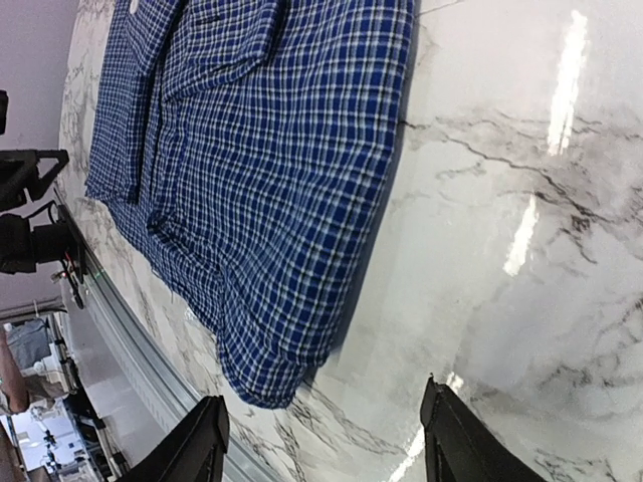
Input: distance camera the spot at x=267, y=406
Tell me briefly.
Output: Maybe 13.6 cm.
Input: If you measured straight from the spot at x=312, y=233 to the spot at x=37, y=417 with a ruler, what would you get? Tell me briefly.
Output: That's roughly 413.7 cm.
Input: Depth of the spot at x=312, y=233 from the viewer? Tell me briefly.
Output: I'd say 11.2 cm.
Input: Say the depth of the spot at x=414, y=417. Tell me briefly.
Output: Approximately 11.5 cm.
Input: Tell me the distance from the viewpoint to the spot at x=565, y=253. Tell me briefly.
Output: Around 7.8 cm.
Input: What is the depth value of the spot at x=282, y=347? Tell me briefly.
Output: About 12.1 cm.
